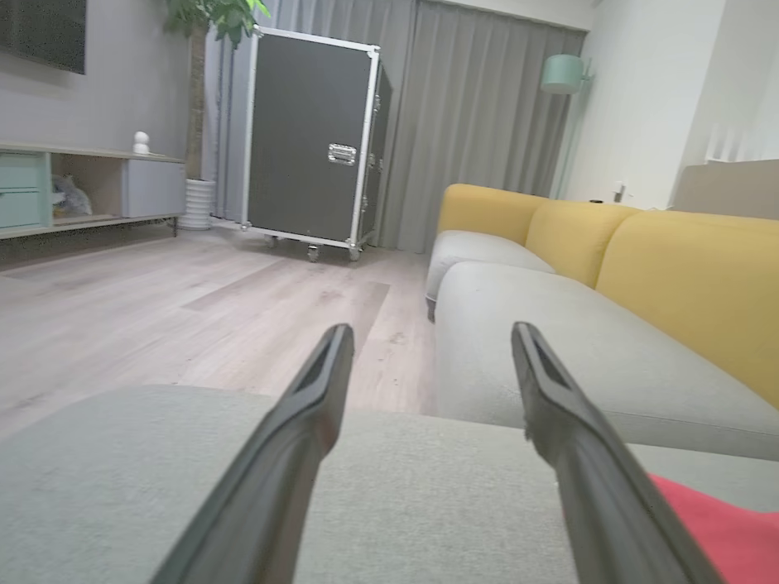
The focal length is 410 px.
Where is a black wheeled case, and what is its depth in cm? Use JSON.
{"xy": [309, 137], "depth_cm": 237.9}
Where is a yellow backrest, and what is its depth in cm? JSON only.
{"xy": [768, 303], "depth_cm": 80.2}
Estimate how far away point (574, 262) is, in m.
1.839
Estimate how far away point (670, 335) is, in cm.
108.9
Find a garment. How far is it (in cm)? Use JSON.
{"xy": [762, 543], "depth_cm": 23.4}
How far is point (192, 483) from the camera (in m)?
0.278
